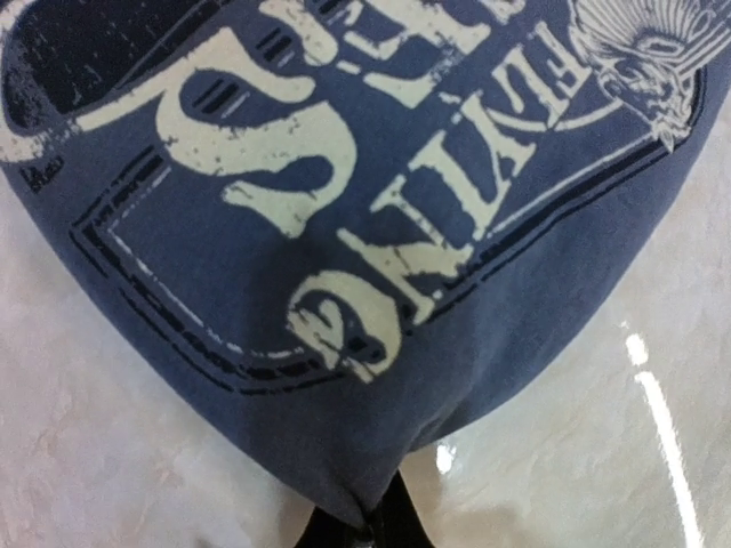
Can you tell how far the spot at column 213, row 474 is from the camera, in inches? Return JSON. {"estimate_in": 3.6}
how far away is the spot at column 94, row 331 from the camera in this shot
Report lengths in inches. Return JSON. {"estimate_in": 3.6}
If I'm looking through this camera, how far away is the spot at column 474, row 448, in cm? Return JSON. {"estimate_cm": 9.9}
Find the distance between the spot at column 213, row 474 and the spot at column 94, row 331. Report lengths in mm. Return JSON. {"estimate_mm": 53}
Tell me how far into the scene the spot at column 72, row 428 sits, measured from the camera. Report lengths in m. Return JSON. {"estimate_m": 0.089}
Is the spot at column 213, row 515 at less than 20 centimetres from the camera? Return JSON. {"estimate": true}
